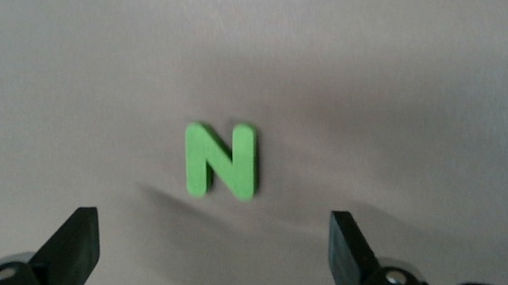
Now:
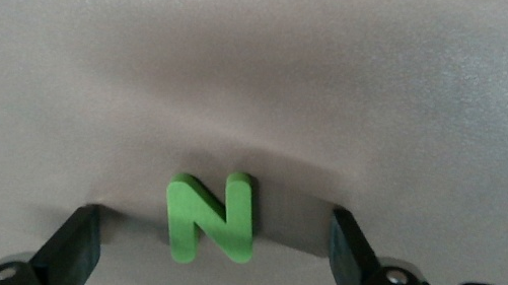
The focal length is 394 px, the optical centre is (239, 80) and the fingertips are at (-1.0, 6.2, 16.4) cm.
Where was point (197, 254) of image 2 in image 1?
[207, 188]
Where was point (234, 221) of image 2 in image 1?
[239, 162]
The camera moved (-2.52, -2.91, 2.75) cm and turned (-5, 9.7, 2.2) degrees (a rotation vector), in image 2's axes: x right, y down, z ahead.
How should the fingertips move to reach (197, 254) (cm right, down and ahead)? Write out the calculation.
Match in image 1: (207, 188)
Lens distortion: small
Without the rotation = (207, 188) rotated by (5, -9.7, -2.2) degrees = (143, 157)
Shift in y = 157 − 254 = -97 px
Pixels from centre = 157 − 80 = 77 px
Depth = (focal length × move down − pixels from centre × move ahead) / shift = (394 × (-2.91) − 77 × 2.75) / (-97) = (-1146.54 − 211.75) / (-97) = -1358.29 / (-97) = 14.0 cm
Right of the camera = (x − centre x) × depth / focal length = (197 − 239) × 14.0 / 394 = -1.5 cm
Down from the camera = (y − centre y) × depth / focal length = (254 − 80) × 14.0 / 394 = 6.2 cm
From the fingertips = (right, down, depth) − fingertips = (-1.5, 6.2, 14.0) − (-1.0, 6.2, 16.4) = (-0.5, 0.0, -2.4) cm
Between the fingers? yes
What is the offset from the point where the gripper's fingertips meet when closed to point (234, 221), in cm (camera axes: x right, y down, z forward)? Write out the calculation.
Match in image 1: (239, 162)
Lens distortion: small
Without the rotation = (239, 162) rotated by (5, -9.7, -2.2) degrees = (175, 129)
Shift in y = 129 − 221 = -92 px
Pixels from centre = 129 − 80 = 49 px
Depth = (focal length × move down − pixels from centre × move ahead) / shift = (394 × (-2.91) − 49 × 2.75) / (-92) = (-1146.54 − 134.75) / (-92) = -1281.29 / (-92) = 13.9 cm
Right of the camera = (x − centre x) × depth / focal length = (234 − 239) × 13.9 / 394 = -0.2 cm
Down from the camera = (y − centre y) × depth / focal length = (221 − 80) × 13.9 / 394 = 5.0 cm
From the fingertips = (right, down, depth) − fingertips = (-0.2, 5.0, 13.9) − (-1.0, 6.2, 16.4) = (0.8, -1.2, -2.5) cm
Between the fingers? maybe
